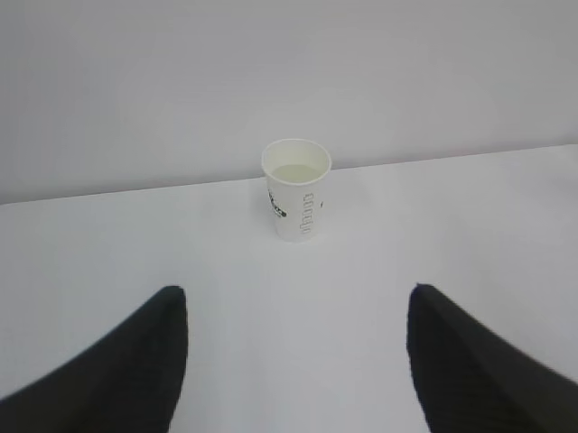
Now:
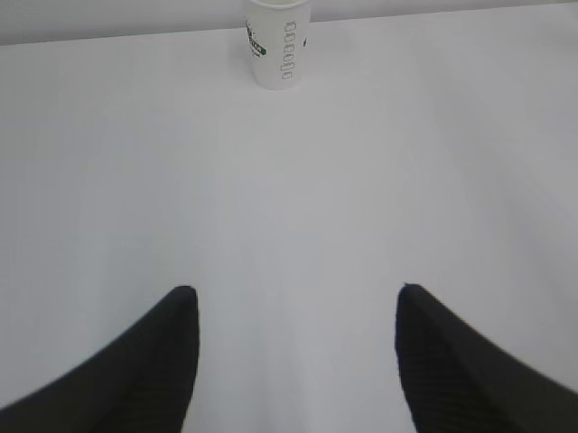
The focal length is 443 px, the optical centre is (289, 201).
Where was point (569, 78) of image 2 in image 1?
[577, 228]
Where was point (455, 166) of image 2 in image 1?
hidden
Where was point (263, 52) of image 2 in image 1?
[283, 215]
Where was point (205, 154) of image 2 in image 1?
[229, 315]
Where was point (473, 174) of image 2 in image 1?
hidden
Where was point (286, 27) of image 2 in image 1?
[305, 197]
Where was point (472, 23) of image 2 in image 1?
[478, 169]
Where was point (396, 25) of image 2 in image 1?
[406, 173]
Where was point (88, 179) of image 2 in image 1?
hidden
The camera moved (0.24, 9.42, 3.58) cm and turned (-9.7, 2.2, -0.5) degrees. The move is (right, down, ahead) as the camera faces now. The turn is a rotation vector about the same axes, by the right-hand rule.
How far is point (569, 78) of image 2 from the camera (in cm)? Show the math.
In image 1: (577, 228)
Lens distortion: small
Without the rotation = (577, 228) rotated by (9.7, -2.2, 0.5) degrees = (554, 155)
Disparity in y = 155 - 78 = 77 px
Pixels from centre = 155 - 201 = -46 px
Depth = (focal length · move down - pixels from centre · move ahead) / disparity = (443 · 9.42 - (-46) · 3.58) / 77 = (4173.06 - (-164.68)) / 77 = 4337.74 / 77 = 56.3 cm
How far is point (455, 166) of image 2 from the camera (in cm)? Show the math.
In image 1: hidden, so can't triangulate
Estimated depth ≈ 47.2 cm
